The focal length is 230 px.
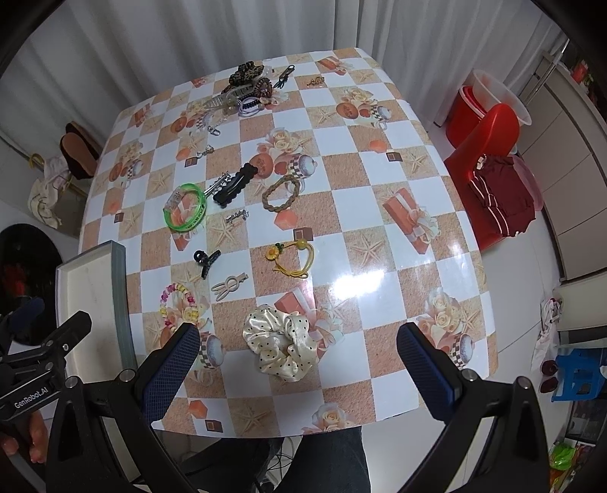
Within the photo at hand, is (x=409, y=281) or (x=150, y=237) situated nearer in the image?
(x=409, y=281)

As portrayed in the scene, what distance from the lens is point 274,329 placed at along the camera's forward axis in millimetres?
268

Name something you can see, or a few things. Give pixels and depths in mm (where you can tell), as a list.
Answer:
- braided band [280, 193]
- flower [294, 257]: 309 mm
- cream polka-dot scrunchie [283, 343]: 257 mm

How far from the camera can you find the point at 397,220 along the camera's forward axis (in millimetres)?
313

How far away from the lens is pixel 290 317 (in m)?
0.250

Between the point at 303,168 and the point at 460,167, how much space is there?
26.47 inches

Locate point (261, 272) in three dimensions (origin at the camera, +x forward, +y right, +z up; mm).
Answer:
(307, -47, -18)

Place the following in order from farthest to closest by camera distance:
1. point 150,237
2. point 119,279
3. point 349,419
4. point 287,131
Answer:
point 287,131
point 150,237
point 119,279
point 349,419

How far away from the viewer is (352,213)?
0.320 meters

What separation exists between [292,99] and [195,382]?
0.524 m

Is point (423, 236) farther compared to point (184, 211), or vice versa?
point (184, 211)

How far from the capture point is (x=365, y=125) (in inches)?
14.21

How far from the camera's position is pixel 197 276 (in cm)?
31.1

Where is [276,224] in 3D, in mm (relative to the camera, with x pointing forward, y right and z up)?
(322, -29, 48)

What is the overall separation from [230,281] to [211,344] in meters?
0.090

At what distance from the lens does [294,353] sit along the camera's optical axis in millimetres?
243

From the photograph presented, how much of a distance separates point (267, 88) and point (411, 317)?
0.493 metres

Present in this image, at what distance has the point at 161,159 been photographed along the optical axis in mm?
374
